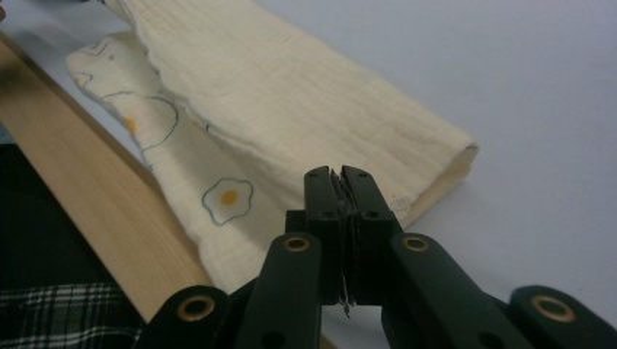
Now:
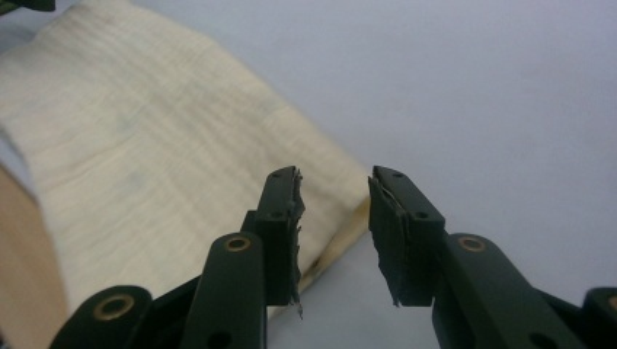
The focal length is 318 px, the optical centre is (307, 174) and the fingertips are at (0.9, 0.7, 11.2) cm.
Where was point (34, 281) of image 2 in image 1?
[132, 229]
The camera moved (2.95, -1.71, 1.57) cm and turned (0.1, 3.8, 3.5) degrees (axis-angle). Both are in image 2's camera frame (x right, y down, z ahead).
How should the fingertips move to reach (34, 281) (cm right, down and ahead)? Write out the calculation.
Same point in image 1: (132, 229)
Lens distortion: small
Without the rotation = (132, 229) rotated by (-0.1, -3.8, -3.5) degrees = (107, 243)
Shift in x = 107 - 34 = 73 px
Pixels from centre = 107 - 307 = -200 px
Depth = (focal length · move right - pixels from centre · move ahead) / shift = (318 · 2.95 - (-200) · 1.57) / 73 = (938.1 - (-314)) / 73 = 1252.1 / 73 = 17.2 cm
Right of the camera ≈ -15.0 cm
Down from the camera ≈ 5.8 cm
From the fingertips = (right, down, depth) - fingertips = (-15.0, 5.8, 17.2) - (0.9, 0.7, 11.2) = (-15.9, 5.1, 6.0) cm
Between the fingers? no
